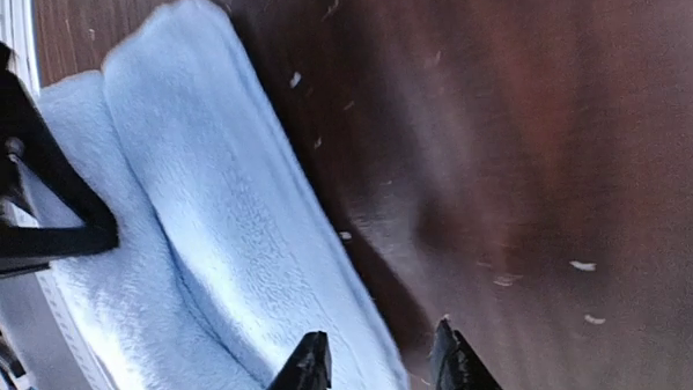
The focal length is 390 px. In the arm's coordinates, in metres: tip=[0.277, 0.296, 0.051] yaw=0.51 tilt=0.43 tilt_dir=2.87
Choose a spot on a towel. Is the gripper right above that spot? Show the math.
Towel: at (245, 270)
Where the gripper would land: (413, 291)
Offset right in the image ≈ -0.054 m
Offset up in the image ≈ 0.007 m
Image right, in the arm's axes = (cos(yaw), sin(yaw)) = (cos(0.51), sin(0.51)) = (0.873, 0.488)
Image up, in the arm's axes = (-sin(yaw), cos(yaw)) = (-0.488, 0.873)
Move = offset right × image right + offset up × image up = -0.054 × (0.873, 0.488) + 0.007 × (-0.488, 0.873) = (-0.051, -0.020) m
Target = tip + move = (0.277, 0.296) + (-0.051, -0.020) = (0.226, 0.276) m
Length of the move = √((-0.051)² + (-0.020)²) = 0.055 m
Lined up (within 0.02 m)? 0.055 ≥ 0.02, so no
